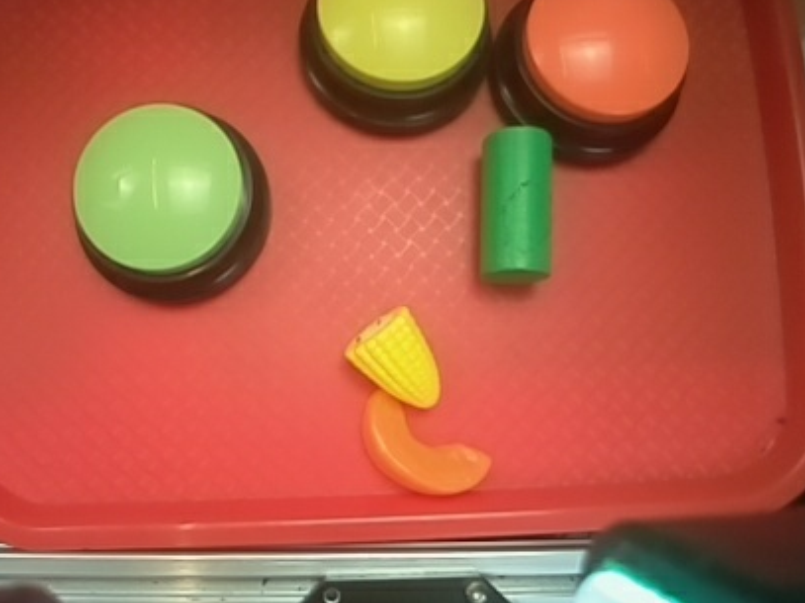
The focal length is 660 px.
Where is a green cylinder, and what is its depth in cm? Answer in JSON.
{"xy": [515, 204], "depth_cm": 26.8}
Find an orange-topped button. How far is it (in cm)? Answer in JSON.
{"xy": [598, 46], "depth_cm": 26.1}
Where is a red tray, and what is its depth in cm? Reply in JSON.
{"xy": [14, 465], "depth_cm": 29.1}
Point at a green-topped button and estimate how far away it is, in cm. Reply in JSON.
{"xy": [161, 188], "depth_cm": 25.7}
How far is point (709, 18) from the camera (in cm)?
30.1
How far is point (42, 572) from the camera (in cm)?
28.4
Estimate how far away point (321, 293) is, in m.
0.293
